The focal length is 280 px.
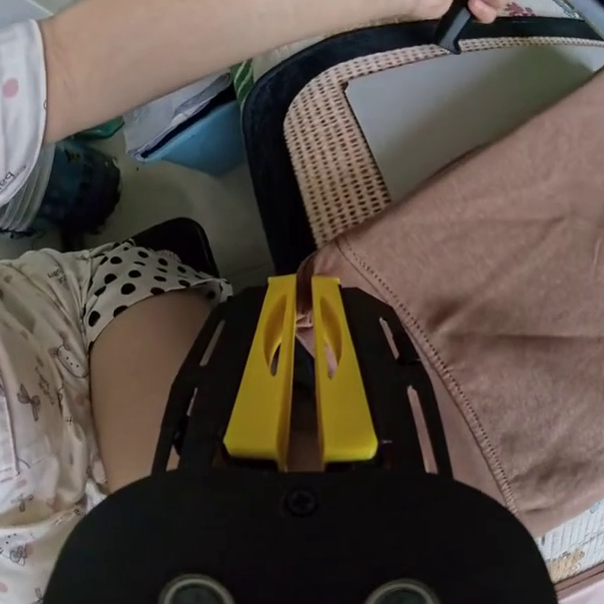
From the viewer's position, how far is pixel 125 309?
27.2cm

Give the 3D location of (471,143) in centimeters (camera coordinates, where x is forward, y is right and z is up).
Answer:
(19.8, 15.1, 13.9)

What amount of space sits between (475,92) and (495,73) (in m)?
0.043

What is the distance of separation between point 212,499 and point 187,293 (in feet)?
1.051

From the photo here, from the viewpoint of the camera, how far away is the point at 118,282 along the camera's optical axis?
295 millimetres

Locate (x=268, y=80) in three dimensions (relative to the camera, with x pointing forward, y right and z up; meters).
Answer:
(0.231, -0.036, 0.224)

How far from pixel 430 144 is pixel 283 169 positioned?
5.71 inches

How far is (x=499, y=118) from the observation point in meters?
0.189

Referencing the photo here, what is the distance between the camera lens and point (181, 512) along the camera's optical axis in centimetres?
4.4

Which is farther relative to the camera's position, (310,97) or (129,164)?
(129,164)

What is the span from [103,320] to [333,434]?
302 mm

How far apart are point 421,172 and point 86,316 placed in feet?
1.258

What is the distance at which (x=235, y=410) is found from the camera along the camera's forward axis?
7.0cm

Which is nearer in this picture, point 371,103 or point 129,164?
point 371,103

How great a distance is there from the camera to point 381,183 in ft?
0.738

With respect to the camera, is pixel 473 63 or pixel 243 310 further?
pixel 473 63

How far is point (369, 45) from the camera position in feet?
0.667

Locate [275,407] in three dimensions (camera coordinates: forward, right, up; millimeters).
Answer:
(70, -7, -27)

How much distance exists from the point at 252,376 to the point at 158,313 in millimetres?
248

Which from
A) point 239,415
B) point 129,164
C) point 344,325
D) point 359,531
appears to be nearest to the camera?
point 359,531

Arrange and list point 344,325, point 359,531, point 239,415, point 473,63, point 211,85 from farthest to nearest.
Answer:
1. point 211,85
2. point 473,63
3. point 344,325
4. point 239,415
5. point 359,531

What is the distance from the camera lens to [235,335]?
0.090 meters

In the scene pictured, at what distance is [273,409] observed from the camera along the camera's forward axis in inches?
2.75
